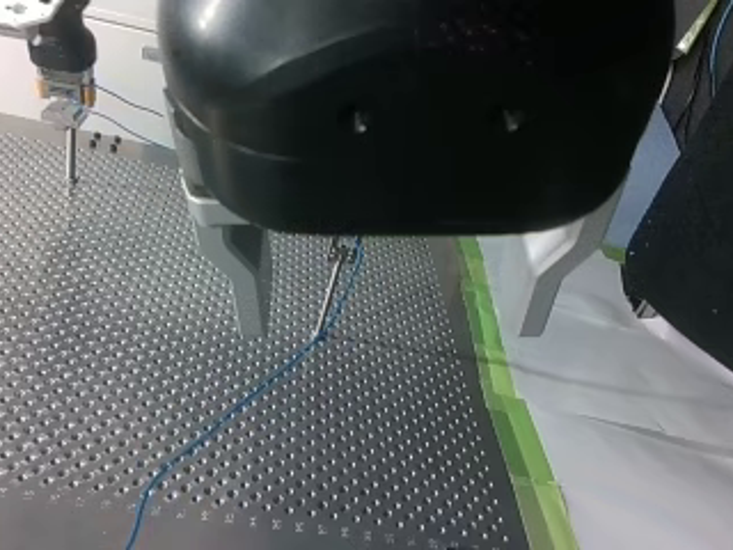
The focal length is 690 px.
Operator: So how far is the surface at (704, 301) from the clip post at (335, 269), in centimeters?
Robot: 60.2cm
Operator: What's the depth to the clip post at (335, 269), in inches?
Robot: 29.7in
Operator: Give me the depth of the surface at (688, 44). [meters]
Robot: 1.465m
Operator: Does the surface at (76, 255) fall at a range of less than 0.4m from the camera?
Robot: No
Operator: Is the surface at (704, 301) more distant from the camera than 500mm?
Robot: Yes
